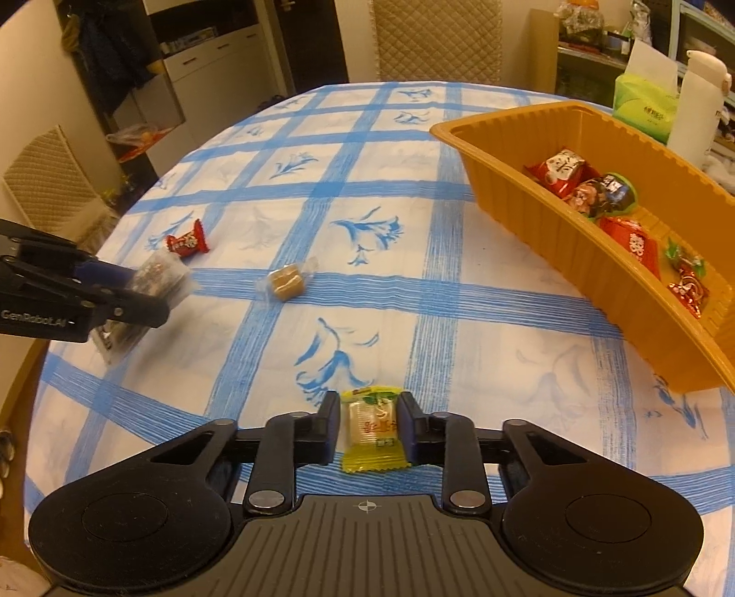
What's the depth to the packet at (155, 275), in centimetres? 19.4 cm.
distance the packet at (155, 275) and the yellow-green candy at (372, 427)
[centimetres] 17.0 cm.
What's the length of the vector from the orange bin at (500, 193) to the surface at (138, 179), in centimetres? 228.3 cm.
